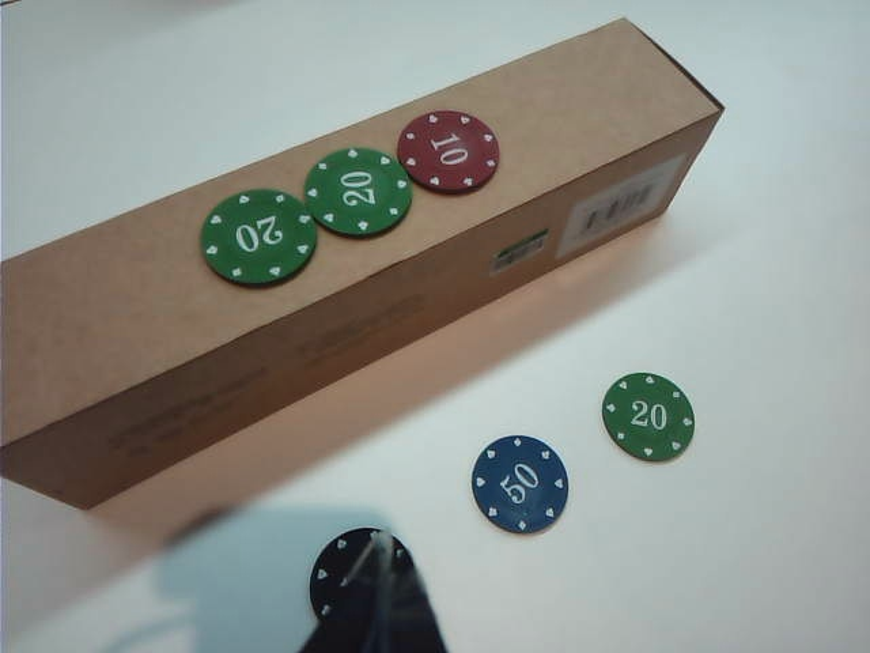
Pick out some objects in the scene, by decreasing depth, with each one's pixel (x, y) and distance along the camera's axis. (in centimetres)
- green poker chip: [650, 418]; 26.4 cm
- blue poker chip: [519, 483]; 24.9 cm
- red poker chip: [446, 151]; 23.3 cm
- black poker chip: [331, 570]; 23.1 cm
- green poker chip: [356, 191]; 22.3 cm
- green poker chip: [256, 236]; 21.2 cm
- brown cardboard box: [125, 358]; 19.3 cm

